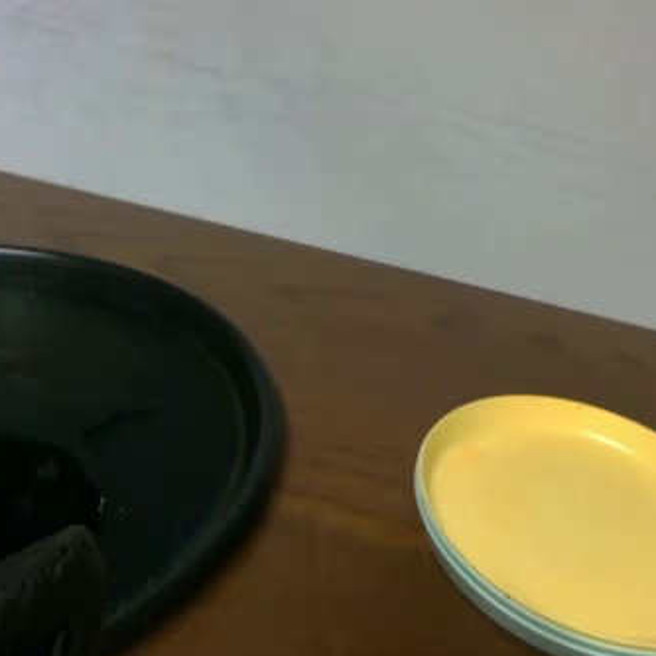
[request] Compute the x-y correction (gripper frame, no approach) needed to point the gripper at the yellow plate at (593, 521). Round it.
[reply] 10cm to the right and 16cm down
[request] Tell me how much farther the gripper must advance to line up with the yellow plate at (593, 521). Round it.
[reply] 21cm
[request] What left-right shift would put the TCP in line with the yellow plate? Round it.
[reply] 10cm to the right
